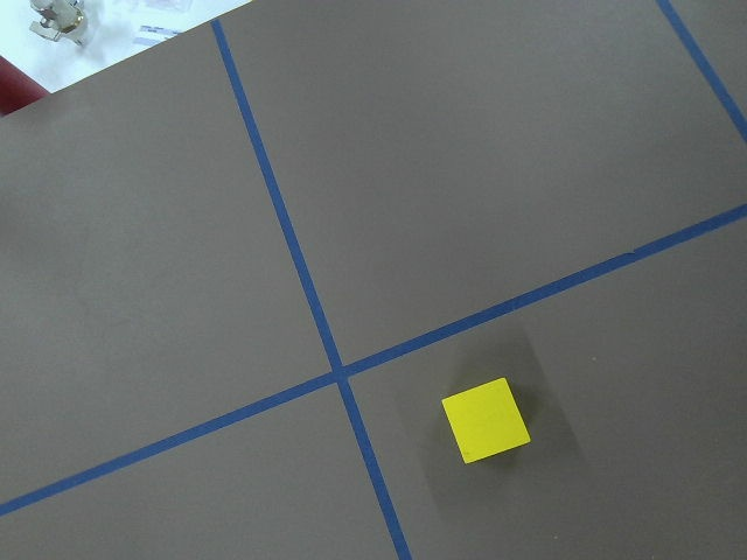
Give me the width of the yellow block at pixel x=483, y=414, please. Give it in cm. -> approximately 4.9 cm
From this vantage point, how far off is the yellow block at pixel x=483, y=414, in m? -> approximately 0.399 m
